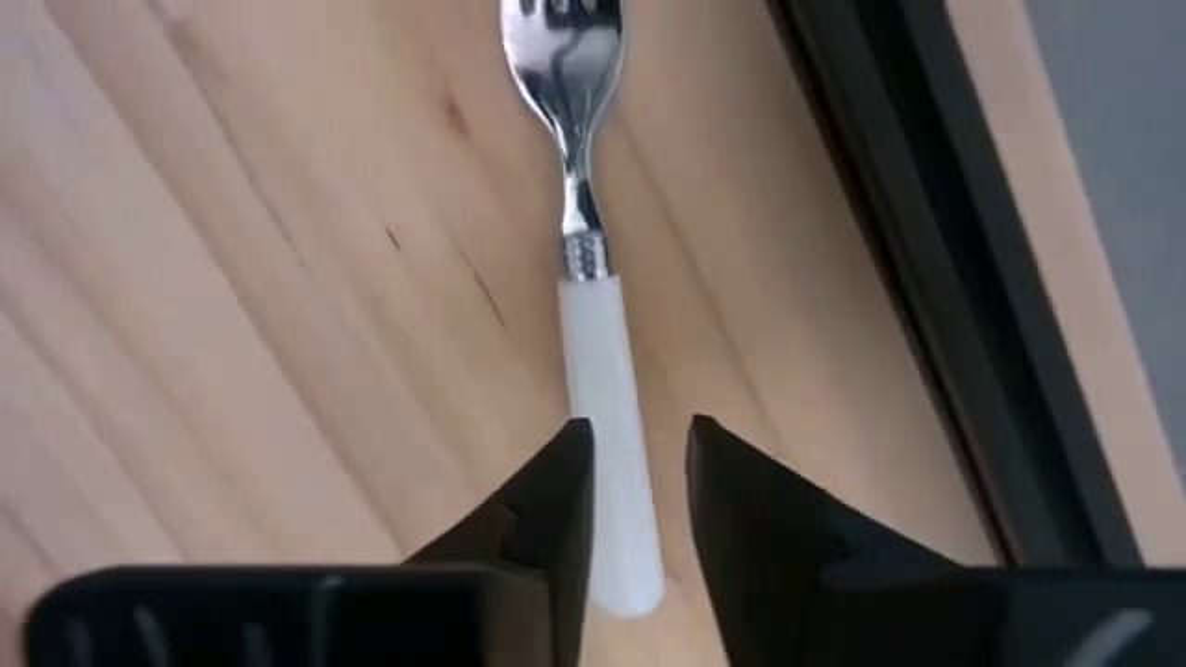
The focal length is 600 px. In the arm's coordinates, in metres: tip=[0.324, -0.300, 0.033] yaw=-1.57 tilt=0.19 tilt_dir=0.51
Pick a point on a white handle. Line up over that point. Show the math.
White handle: pixel (606, 417)
Going straight down, the gripper lands at: (647, 400)
Error right in the image ≈ -0.008 m
Error up in the image ≈ -0.003 m
Image right, in the arm's axes = (cos(yaw), sin(yaw)) = (cos(-1.57), sin(-1.57)) = (0.001, -1.000)
Image up, in the arm's axes = (-sin(yaw), cos(yaw)) = (1.000, 0.001)
Move = error right × image right + error up × image up = -0.008 × (0.001, -1.000) + (-0.003) × (1.000, 0.001) = (-0.003, 0.008) m
Goal = tip + move = (0.324, -0.300) + (-0.003, 0.008) = (0.321, -0.292) m
Distance to move = √((-0.003)² + 0.008²) = 0.009 m
Lined up already (within 0.02 m)? 0.009 < 0.02, so yes
